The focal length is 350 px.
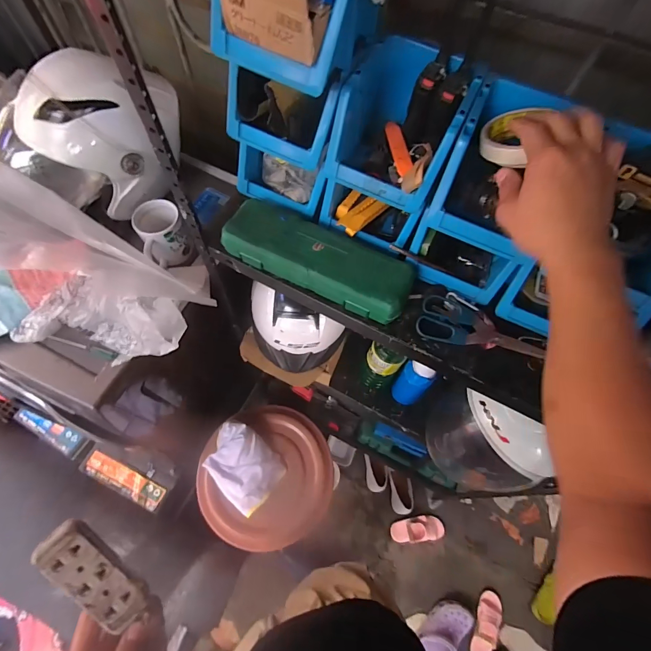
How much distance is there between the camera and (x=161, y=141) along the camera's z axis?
0.404 meters

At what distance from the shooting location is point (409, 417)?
839mm

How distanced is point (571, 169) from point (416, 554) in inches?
53.84

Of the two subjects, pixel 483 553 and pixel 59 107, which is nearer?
pixel 59 107

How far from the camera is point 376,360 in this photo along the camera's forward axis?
72.8 centimetres

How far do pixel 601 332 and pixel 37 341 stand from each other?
79.3 centimetres

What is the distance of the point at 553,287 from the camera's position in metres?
0.320

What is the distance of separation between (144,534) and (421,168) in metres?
1.231

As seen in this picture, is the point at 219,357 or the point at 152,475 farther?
the point at 219,357

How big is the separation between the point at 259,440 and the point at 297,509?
0.709 feet

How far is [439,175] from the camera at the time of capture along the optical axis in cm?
42.0

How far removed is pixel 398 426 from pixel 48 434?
1.141 m

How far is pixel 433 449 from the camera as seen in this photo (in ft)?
2.569

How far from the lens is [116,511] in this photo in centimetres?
105.5

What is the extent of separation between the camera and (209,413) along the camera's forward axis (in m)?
1.375

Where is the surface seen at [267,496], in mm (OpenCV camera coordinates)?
(-160, 470, 969)

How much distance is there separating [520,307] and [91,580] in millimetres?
582

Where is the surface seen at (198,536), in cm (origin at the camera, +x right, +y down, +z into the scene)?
(-44.4, 73.6, 123.4)

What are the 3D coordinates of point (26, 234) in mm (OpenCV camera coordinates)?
(-482, -146, 569)

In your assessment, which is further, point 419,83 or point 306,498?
point 306,498

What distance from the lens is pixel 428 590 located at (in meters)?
1.232

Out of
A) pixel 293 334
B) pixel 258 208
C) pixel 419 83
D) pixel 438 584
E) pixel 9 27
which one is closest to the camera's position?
pixel 419 83

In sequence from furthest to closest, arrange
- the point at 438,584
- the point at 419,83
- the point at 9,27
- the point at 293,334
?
the point at 438,584 > the point at 9,27 > the point at 293,334 > the point at 419,83
